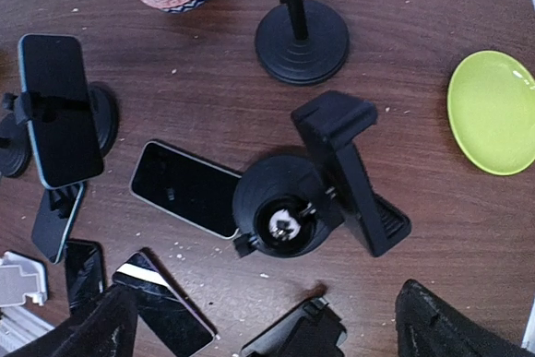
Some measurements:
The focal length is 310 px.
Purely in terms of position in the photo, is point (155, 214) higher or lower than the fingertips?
higher

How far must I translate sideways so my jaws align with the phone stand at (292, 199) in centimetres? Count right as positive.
+1.2

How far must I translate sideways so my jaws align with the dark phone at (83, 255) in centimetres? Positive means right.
-24.6

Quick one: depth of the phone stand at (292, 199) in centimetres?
13.0

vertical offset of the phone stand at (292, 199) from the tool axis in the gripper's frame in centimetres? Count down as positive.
-1.0

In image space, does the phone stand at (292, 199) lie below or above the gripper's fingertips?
above

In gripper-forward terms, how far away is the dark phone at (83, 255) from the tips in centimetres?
20.7

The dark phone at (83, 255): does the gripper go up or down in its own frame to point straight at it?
down

